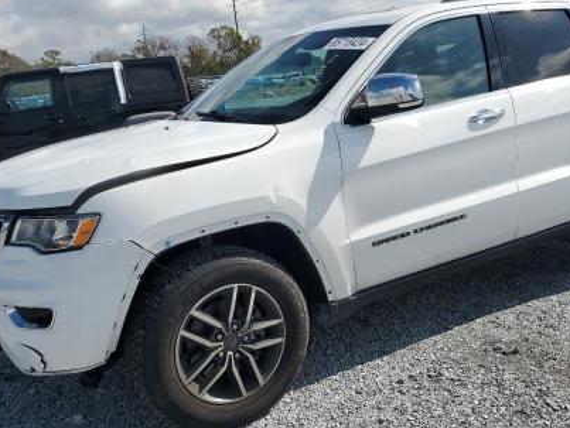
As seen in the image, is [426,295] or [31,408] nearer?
[31,408]

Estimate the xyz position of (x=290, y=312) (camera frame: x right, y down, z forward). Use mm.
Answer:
(27, 443, 2883)

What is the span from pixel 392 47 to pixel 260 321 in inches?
59.1

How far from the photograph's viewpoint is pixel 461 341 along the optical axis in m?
3.46

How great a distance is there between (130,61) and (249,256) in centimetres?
714

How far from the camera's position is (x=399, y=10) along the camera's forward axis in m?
3.50

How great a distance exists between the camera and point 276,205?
279 cm

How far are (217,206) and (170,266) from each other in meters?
0.31

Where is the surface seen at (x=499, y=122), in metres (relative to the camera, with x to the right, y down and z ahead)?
(1.15, -0.49, 3.38)

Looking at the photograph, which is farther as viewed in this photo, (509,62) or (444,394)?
(509,62)

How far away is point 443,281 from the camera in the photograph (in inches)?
171

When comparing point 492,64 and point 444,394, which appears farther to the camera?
point 492,64

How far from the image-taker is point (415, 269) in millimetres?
3227

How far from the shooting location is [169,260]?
110 inches

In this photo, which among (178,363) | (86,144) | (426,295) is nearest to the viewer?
(178,363)

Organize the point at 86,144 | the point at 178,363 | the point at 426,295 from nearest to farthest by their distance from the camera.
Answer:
the point at 178,363, the point at 86,144, the point at 426,295

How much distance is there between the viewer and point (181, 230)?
263 cm

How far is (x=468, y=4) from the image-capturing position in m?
3.53

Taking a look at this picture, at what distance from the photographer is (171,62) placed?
9.35 m

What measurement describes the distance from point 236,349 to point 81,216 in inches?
33.9

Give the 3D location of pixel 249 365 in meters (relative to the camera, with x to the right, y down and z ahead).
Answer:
(-0.15, 0.67, 2.86)

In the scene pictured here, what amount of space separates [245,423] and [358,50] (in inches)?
73.5

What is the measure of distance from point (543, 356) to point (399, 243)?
953mm
